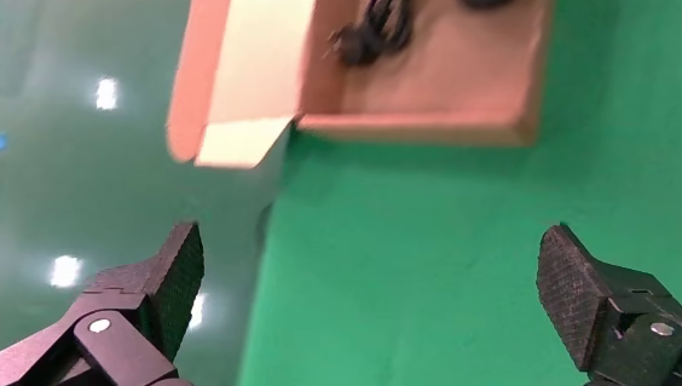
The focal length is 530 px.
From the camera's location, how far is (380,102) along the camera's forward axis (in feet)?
1.437

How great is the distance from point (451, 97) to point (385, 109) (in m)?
0.057

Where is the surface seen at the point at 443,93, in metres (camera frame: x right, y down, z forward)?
(0.079, -0.076, 0.409)

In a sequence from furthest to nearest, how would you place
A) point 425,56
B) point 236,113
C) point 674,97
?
point 236,113 > point 425,56 > point 674,97

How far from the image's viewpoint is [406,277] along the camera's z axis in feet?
1.352

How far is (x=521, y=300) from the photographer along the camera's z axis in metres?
0.365

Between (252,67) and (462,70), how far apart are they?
0.216 meters

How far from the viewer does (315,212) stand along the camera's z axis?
463mm

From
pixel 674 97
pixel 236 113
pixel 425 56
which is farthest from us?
pixel 236 113

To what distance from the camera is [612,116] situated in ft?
1.144

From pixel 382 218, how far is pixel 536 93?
150mm

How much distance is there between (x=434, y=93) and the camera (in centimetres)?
41.3

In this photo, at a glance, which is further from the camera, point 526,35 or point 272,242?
point 272,242

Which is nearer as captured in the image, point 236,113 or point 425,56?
point 425,56

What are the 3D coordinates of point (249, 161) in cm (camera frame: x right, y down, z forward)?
(-7.8, -2.7, 45.2)

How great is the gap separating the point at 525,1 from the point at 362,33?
0.123 metres

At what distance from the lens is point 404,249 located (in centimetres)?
41.5

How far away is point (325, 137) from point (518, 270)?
0.640ft

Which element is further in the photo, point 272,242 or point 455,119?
point 272,242

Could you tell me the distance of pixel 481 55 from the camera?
0.397 meters

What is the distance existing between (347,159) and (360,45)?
94 millimetres

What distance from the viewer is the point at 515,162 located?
0.378m

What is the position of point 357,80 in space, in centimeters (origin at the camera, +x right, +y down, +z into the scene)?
(1.4, -9.5, 45.2)
